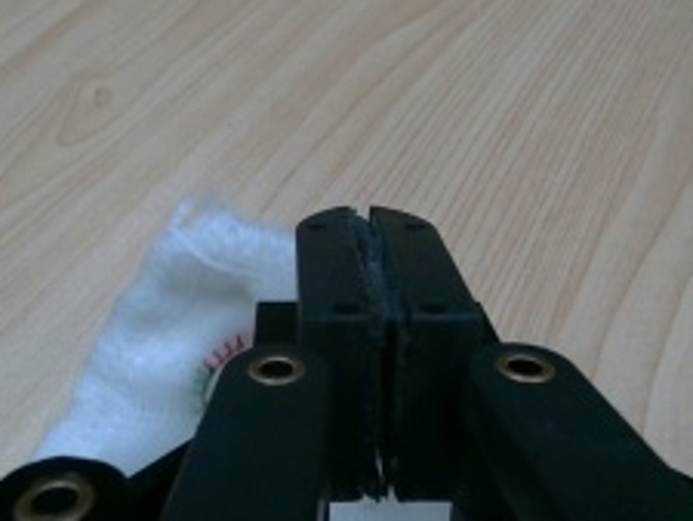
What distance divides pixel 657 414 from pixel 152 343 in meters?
0.126

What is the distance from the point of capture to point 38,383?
0.523ft

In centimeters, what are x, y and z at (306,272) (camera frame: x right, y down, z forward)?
(-0.6, 0.2, 9.9)

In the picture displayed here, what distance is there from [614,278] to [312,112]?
0.105 meters

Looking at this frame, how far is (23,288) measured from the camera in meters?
0.175

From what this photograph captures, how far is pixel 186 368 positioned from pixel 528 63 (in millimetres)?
158

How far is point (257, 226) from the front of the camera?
0.624ft

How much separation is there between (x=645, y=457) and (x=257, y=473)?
0.120 feet

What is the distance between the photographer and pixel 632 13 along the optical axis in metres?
0.258

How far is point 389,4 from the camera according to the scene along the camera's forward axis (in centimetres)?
25.3

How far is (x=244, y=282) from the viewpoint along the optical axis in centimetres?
17.1

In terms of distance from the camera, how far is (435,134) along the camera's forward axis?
0.216m

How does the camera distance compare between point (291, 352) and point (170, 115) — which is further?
point (170, 115)

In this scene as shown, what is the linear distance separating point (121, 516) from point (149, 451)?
98mm

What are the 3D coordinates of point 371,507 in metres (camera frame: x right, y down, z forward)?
(0.005, 0.054, 0.144)

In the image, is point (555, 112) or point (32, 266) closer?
point (32, 266)

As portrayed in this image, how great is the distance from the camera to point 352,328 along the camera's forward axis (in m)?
0.088

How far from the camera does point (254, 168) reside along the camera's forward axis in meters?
0.204

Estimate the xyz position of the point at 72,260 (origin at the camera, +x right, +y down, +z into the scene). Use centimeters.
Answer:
(-7.6, 0.0, 18.1)

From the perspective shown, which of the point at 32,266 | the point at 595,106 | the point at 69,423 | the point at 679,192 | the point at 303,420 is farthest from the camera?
the point at 595,106

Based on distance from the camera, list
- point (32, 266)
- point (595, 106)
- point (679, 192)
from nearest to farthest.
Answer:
point (32, 266) → point (679, 192) → point (595, 106)

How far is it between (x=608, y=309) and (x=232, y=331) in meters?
0.100

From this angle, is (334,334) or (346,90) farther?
(346,90)
